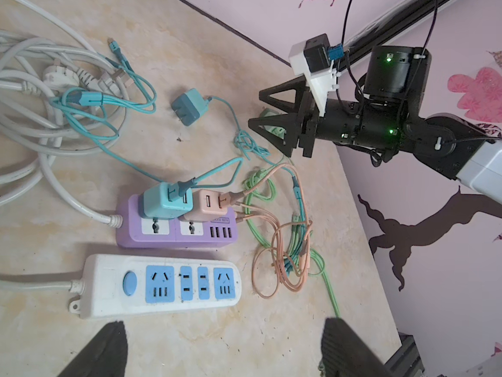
**From which side should air be blown at the white power strip at (x=107, y=284) to move it toward the photo's middle, right or left?**
left

**If you cut the photo in half but wanted to keep the white power strip at (x=107, y=284), which half would you throw away, right or left?**
right

